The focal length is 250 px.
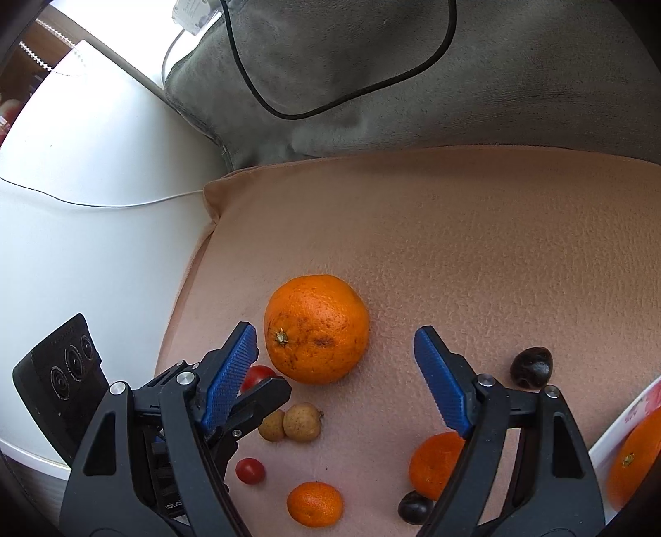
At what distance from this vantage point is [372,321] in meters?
0.171

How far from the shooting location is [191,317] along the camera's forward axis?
297 millimetres

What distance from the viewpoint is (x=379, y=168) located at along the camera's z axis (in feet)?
0.717

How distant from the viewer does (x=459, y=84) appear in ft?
0.367

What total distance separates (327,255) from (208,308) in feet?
0.574

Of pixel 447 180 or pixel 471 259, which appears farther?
pixel 447 180

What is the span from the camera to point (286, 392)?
0.122m

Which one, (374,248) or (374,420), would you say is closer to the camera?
(374,420)

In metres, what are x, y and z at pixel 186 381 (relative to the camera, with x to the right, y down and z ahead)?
(-0.047, 0.039, 0.067)

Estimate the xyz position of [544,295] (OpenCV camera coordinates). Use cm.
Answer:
(12.7, 2.0, 11.2)

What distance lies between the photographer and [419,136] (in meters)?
0.168

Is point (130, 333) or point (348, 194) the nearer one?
point (348, 194)

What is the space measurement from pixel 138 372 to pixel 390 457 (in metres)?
0.362

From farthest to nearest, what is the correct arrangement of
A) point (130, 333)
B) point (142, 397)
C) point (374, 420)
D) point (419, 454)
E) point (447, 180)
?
1. point (130, 333)
2. point (447, 180)
3. point (374, 420)
4. point (419, 454)
5. point (142, 397)

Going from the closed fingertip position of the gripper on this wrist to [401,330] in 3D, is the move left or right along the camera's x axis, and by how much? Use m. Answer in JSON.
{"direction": "right", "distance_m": 0.044}

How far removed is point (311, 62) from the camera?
0.469 ft

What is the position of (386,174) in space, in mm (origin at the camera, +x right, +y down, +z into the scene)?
(48, -77, 213)

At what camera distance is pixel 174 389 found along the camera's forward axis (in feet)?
0.203

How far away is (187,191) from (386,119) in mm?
289

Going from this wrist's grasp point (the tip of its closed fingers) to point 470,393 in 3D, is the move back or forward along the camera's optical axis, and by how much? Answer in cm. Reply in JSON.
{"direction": "back", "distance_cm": 6.5}

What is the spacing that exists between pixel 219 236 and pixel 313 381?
26.2 cm

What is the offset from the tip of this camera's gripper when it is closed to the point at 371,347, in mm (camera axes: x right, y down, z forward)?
(25, 21, 35)

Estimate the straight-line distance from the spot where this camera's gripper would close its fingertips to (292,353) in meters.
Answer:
0.032

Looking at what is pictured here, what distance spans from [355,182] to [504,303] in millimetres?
165

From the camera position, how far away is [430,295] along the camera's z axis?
0.509 feet

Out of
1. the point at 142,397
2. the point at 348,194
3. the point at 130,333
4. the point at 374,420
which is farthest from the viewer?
the point at 130,333
